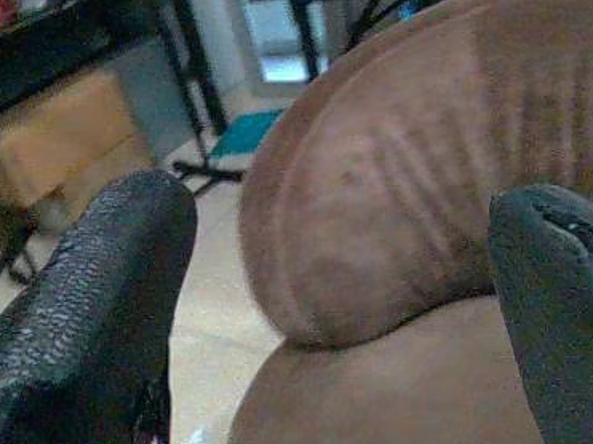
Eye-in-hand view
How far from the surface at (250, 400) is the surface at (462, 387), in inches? 10.0in
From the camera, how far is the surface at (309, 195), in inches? 29.4in
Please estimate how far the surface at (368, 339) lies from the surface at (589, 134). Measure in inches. 13.7in
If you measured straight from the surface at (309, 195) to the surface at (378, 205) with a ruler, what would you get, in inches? 3.3in
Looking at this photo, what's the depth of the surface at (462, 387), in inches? 27.2in
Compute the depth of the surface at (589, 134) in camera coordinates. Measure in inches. 27.6in
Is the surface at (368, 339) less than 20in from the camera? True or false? false
